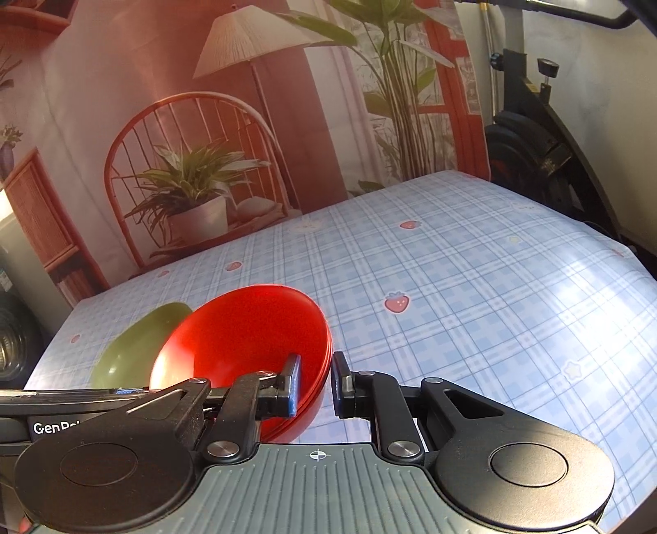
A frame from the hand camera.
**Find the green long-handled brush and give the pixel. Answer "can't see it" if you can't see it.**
can't see it

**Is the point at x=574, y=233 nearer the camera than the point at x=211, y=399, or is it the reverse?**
the point at x=211, y=399

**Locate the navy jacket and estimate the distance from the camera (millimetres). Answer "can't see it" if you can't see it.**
can't see it

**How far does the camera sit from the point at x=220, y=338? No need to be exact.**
192 millimetres

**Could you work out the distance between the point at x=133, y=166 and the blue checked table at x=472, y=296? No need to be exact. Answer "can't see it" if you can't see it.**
688 millimetres

